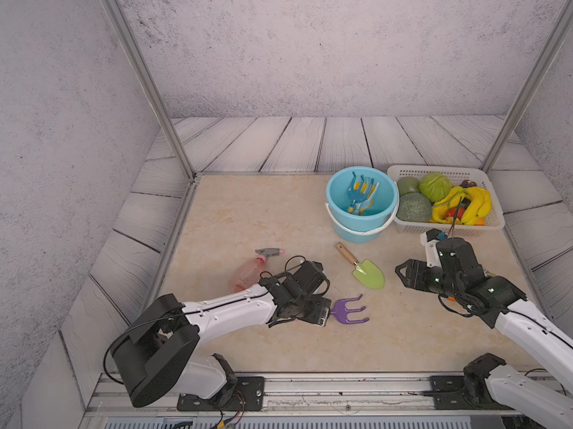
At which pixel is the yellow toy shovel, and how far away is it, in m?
(371, 195), 1.004 m
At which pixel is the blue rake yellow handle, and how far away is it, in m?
(362, 188), 1.013 m
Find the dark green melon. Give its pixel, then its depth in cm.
(413, 207), 97.3 cm
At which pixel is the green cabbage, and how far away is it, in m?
(434, 187), 0.999 m
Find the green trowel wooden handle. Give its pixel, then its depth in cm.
(367, 274), 94.8 cm
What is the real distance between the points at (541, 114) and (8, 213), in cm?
131.5
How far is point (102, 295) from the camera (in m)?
0.776
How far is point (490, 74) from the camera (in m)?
0.962
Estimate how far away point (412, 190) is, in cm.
107.0
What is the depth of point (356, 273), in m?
0.949
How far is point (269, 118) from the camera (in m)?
1.084
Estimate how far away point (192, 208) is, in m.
1.147
